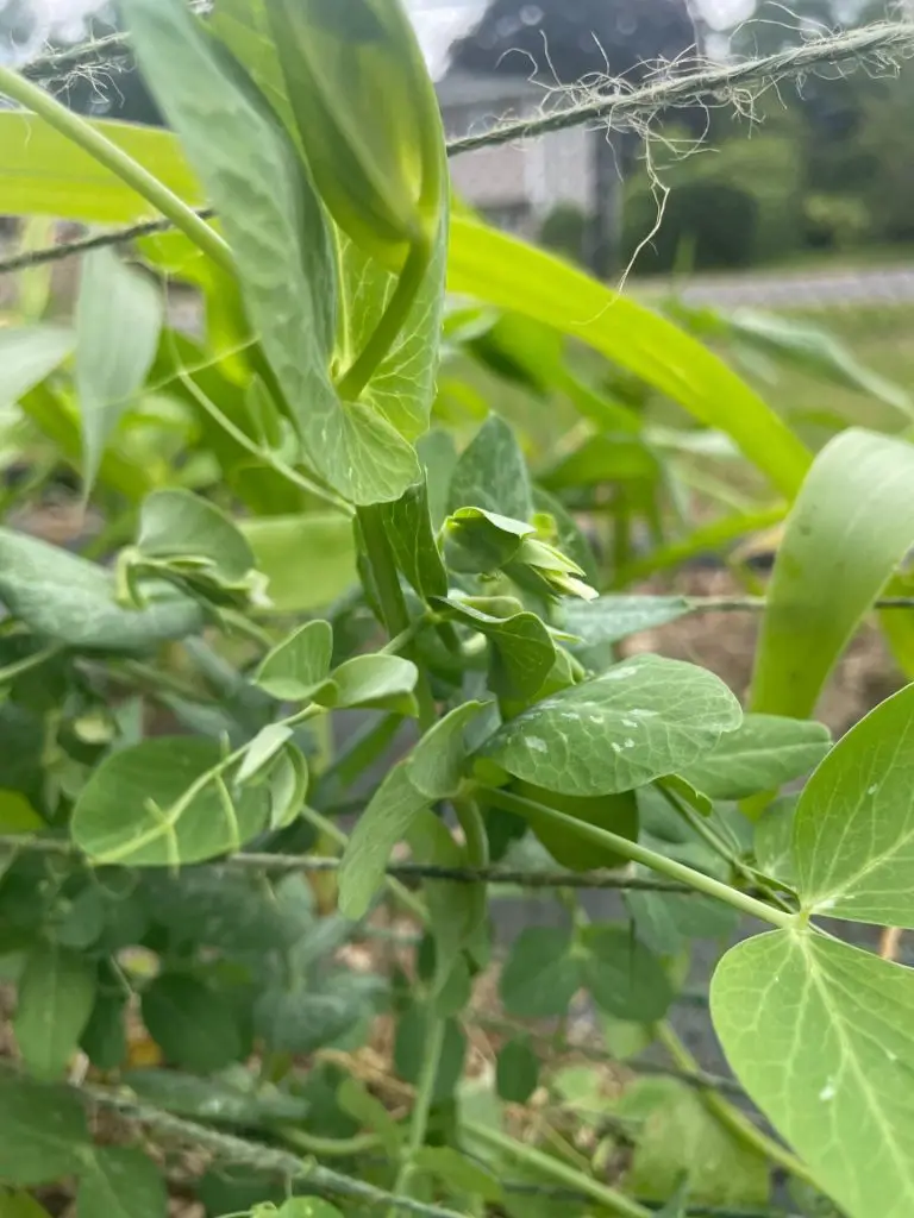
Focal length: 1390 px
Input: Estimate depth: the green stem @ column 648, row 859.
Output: approx. 11.6 in
